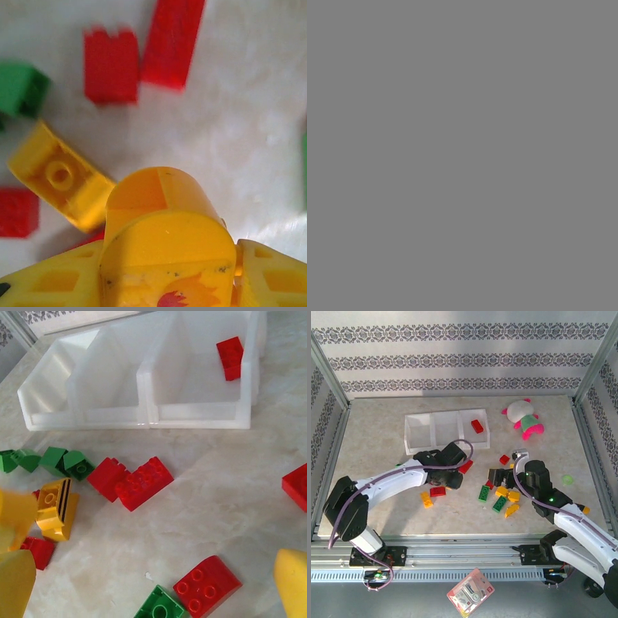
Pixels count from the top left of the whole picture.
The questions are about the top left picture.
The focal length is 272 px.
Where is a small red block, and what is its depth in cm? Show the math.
Pixel: (8, 212)
Edge pixels: (8, 186), (8, 237)
Size in pixels = 237 - 186 = 51 px
Actual size ≈ 3.3 cm
Depth = focal length · actual size / size in pixels = 272 · 3.3 / 51 = 17.6 cm
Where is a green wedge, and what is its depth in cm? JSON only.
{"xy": [8, 90], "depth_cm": 15.7}
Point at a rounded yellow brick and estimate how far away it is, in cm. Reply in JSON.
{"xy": [159, 224], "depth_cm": 7.2}
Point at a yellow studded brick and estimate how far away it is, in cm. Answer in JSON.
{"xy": [59, 176], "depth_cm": 15.3}
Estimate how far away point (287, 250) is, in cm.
20.7
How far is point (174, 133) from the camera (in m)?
0.197
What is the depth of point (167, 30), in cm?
17.1
